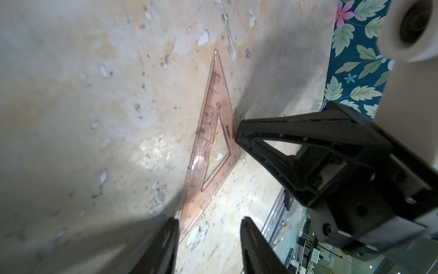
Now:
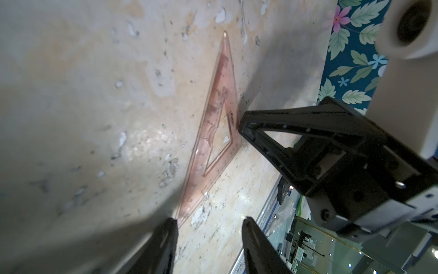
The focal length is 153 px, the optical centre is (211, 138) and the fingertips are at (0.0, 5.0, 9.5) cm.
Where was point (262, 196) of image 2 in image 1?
[267, 204]
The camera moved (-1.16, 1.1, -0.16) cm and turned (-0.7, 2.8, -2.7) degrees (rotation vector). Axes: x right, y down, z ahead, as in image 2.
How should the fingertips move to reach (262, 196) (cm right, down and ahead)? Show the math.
In image 1: (267, 204)
Lens distortion: small
Corrected for the turn = (267, 204) rotated by (0.7, -2.8, 2.7) degrees = (255, 203)
Disparity in x = 255 - 262 = -7 px, too small to triangulate
Depth by eye ≈ 24.6 cm
Right of the camera ≈ 8.3 cm
Down from the camera ≈ 8.8 cm
From the fingertips = (right, down, depth) - fingertips = (8.3, 8.8, 24.6) - (0.0, 5.0, 9.5) = (8.3, 3.8, 15.1) cm
Between the fingers? no
